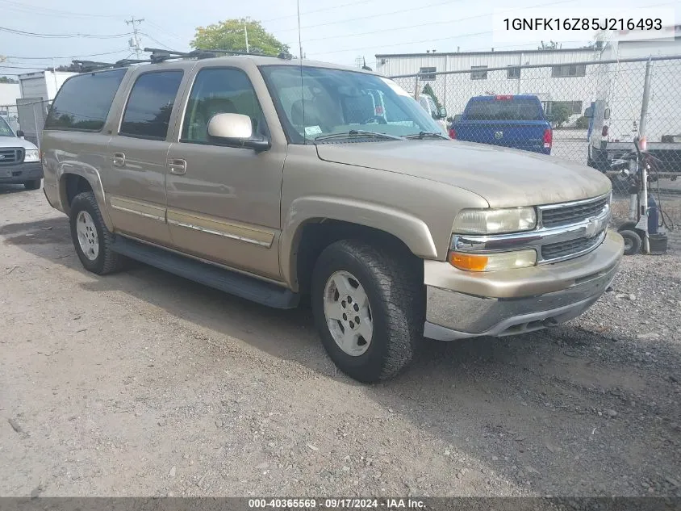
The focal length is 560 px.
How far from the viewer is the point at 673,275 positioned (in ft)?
17.9

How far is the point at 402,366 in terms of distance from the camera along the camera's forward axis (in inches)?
129

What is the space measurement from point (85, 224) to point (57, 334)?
6.31 ft

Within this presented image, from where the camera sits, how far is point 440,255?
2884mm

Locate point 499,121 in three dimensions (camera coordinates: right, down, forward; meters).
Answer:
(2.97, -2.51, 10.52)

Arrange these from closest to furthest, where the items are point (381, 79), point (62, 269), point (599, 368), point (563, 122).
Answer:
point (599, 368) → point (381, 79) → point (62, 269) → point (563, 122)

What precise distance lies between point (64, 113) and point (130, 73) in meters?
1.38

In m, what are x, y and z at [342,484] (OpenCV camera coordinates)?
(0.01, 1.06, 2.60)

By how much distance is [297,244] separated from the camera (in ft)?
12.0

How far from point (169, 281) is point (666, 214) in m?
6.37

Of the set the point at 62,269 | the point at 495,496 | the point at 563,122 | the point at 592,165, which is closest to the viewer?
the point at 495,496

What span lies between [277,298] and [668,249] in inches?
195

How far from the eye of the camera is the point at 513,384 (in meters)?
3.49

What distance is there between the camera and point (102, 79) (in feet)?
18.6

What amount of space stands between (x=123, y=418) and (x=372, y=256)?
1.68 m

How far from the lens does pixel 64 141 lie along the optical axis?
5.96m

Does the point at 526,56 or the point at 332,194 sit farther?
the point at 526,56

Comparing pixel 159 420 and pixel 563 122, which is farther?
pixel 563 122

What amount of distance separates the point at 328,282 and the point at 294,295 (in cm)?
40

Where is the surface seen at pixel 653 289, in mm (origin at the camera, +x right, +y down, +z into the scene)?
(2845, 308, 5115)

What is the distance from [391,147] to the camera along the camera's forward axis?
3.61 metres

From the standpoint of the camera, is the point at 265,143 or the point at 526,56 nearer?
the point at 265,143

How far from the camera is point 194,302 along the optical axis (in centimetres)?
510
